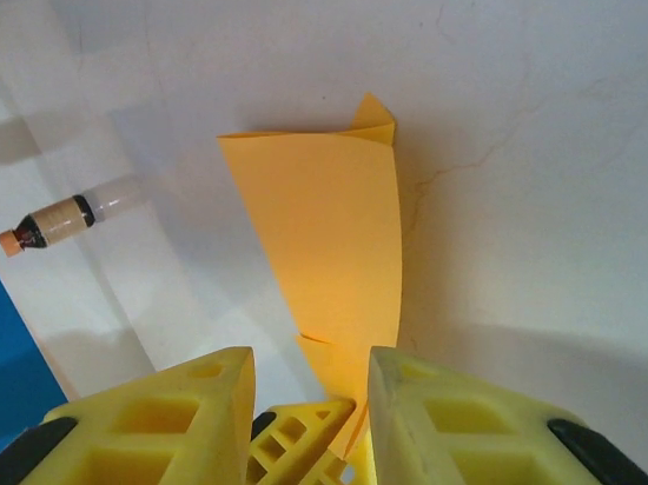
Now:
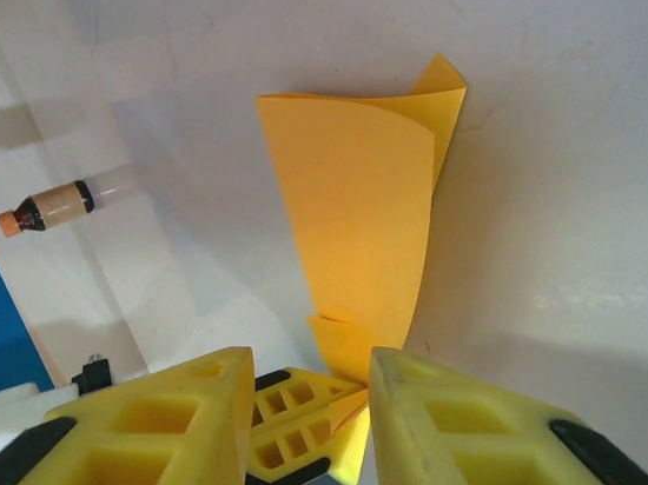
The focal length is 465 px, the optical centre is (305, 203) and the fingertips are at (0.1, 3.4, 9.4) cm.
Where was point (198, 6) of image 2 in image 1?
[178, 23]
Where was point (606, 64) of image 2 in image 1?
[619, 105]
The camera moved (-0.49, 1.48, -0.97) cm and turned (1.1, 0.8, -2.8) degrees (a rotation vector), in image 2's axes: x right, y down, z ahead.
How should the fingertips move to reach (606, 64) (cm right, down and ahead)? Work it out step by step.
In image 1: (619, 105)
Lens distortion: small
Without the rotation = (619, 105) rotated by (-1.1, -0.8, 2.8) degrees = (613, 130)
Parallax in y = 130 - 64 = 66 px
Pixels from centre = 130 - 203 = -73 px
Depth = (focal length · move down - pixels from centre · move ahead) / parallax = (465 · 1.48 - (-73) · (-0.97)) / 66 = (688.2 - 70.81) / 66 = 617.39 / 66 = 9.4 cm
Right of the camera = (x - centre x) · depth / focal length = (606 - 305) · 9.4 / 465 = 6.1 cm
Down from the camera = (y - centre y) · depth / focal length = (64 - 203) · 9.4 / 465 = -2.8 cm
Offset = (right, down, depth) - fingertips = (6.1, -2.8, 9.4) - (0.1, 3.4, 9.4) = (6.0, -6.2, 0.0) cm
Would closing now pinch that exact spot? no
